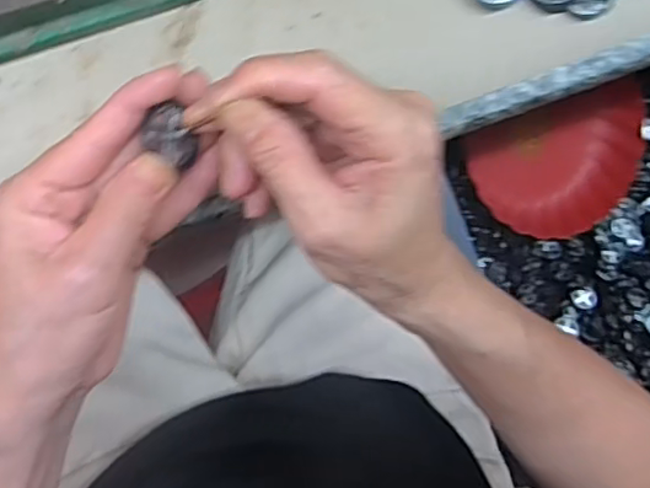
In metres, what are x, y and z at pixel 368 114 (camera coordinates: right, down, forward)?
(0.013, -0.043, 0.230)

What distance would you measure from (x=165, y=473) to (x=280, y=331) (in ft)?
0.48

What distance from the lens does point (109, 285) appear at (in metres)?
0.24

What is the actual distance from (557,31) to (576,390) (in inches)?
7.04

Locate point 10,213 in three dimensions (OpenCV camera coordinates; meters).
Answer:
(-0.116, -0.011, 0.241)

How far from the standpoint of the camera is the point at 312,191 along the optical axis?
0.798 feet

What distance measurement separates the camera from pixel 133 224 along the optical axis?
0.25 meters

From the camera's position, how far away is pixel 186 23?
1.061 ft

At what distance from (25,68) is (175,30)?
0.07 meters

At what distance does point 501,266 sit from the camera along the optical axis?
2.689 feet

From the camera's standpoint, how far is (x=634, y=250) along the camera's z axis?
88.5 centimetres

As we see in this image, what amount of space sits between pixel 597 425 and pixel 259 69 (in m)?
0.22

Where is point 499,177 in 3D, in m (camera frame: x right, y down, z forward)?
(0.193, -0.078, 0.820)

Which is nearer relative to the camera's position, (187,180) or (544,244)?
(187,180)

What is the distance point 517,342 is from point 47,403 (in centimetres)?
19.0

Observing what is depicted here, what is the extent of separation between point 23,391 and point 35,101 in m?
0.14

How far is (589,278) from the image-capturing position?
85.6cm

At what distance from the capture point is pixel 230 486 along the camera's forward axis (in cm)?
40.8

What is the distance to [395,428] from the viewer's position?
1.517 ft
